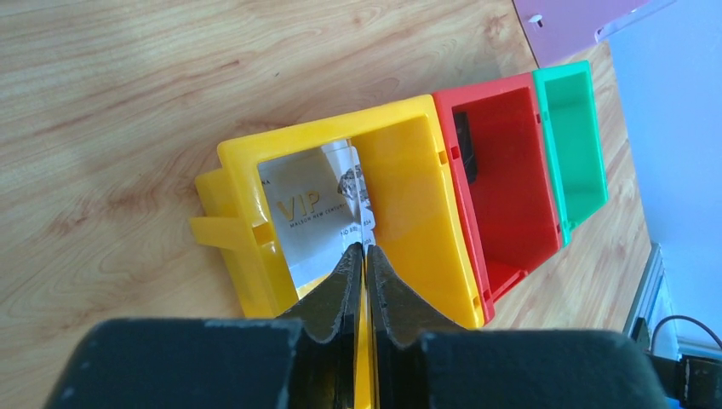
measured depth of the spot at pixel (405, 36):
30cm
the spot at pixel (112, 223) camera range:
17cm
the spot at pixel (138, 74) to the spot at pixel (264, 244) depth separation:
4cm
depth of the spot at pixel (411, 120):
20cm
